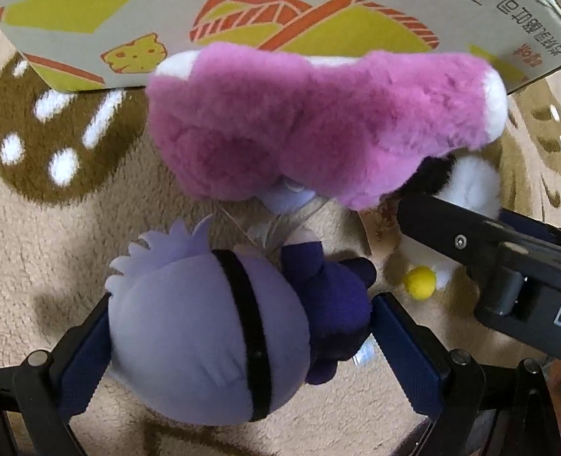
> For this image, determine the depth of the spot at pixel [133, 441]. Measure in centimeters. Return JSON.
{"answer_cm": 10.2}
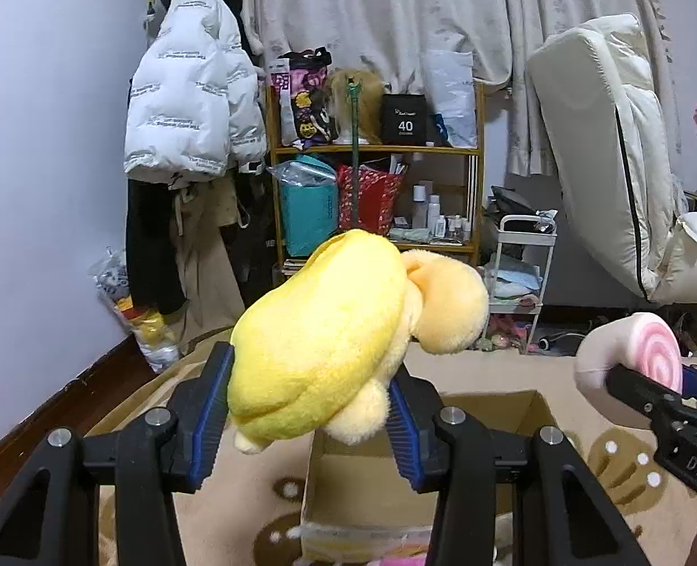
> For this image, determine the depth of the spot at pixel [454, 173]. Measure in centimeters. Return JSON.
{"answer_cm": 125.0}
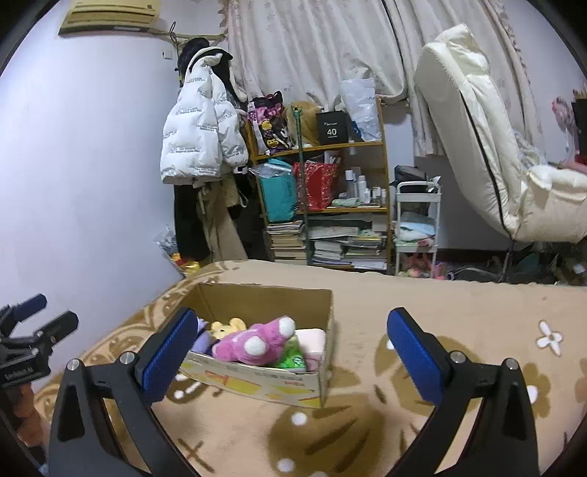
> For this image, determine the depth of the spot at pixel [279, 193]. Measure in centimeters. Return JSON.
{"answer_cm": 112.7}
